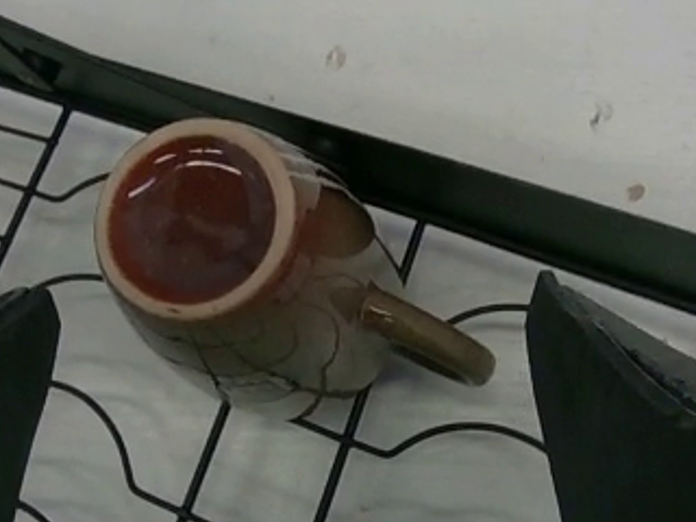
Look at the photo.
- What's the depth of the rack seen at (603, 235) in this frame? Roughly is fine.
- 21 centimeters
- Estimate the distance from the camera to the spot at (684, 11). Roughly is fine.
- 27 centimeters
- How far is the spot at (325, 127) beyond the small brown cup seen at (240, 255) as seen from the camera? Roughly is fine.
- 5 centimeters
- Compute the depth of the spot at (190, 162) in camera coordinates. Roughly is fine.
- 17 centimeters
- Estimate the distance from the camera to the spot at (140, 233). Roughly is fine.
- 17 centimeters
